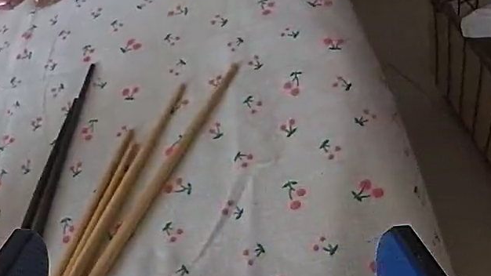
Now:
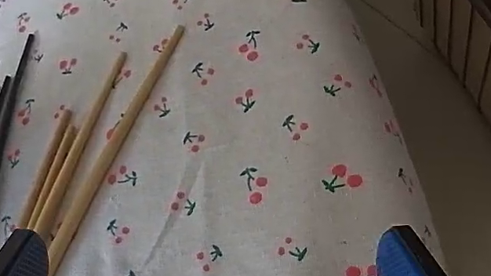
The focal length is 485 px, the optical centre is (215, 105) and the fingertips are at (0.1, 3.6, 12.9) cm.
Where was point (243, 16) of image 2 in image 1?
[288, 59]
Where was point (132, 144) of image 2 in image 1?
[189, 160]
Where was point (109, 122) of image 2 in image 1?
[168, 142]
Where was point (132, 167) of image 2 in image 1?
[188, 179]
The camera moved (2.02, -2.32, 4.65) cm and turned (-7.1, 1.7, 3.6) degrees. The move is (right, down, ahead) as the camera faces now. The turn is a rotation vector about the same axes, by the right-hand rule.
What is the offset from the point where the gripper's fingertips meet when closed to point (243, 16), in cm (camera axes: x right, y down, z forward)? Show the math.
Match in image 1: (288, 59)
Lens distortion: small
With the camera's turn undone = (288, 59) rotated by (7.1, -1.7, -3.6) degrees = (270, -6)
Shift in x = 270 - 243 = 27 px
Pixels from centre = 270 - 215 = 55 px
Depth = (focal length * move right - pixels from centre * move ahead) / shift = (485 * 2.02 - 55 * 4.65) / 27 = (979.7 - 255.75) / 27 = 723.95 / 27 = 26.8 cm
Right of the camera = (x - centre x) * depth / focal length = (243 - 215) * 26.8 / 485 = 1.5 cm
Down from the camera = (y - centre y) * depth / focal length = (16 - 105) * 26.8 / 485 = -4.9 cm
From the fingertips = (right, down, depth) - fingertips = (1.5, -4.9, 26.8) - (0.1, 3.6, 12.9) = (1.4, -8.5, 13.9) cm
Between the fingers? no
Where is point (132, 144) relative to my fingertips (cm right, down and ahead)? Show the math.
Match in image 1: (189, 160)
Lens distortion: small
With the camera's turn undone = (189, 160) rotated by (7.1, -1.7, -3.6) degrees = (176, 102)
Shift in x = 176 - 132 = 44 px
Pixels from centre = 176 - 215 = -39 px
Depth = (focal length * move right - pixels from centre * move ahead) / shift = (485 * 2.02 - (-39) * 4.65) / 44 = (979.7 - (-181.35)) / 44 = 1161.05 / 44 = 26.4 cm
Right of the camera = (x - centre x) * depth / focal length = (132 - 215) * 26.4 / 485 = -4.5 cm
Down from the camera = (y - centre y) * depth / focal length = (144 - 105) * 26.4 / 485 = 2.1 cm
From the fingertips = (right, down, depth) - fingertips = (-4.5, 2.1, 26.4) - (0.1, 3.6, 12.9) = (-4.6, -1.5, 13.5) cm
Between the fingers? no
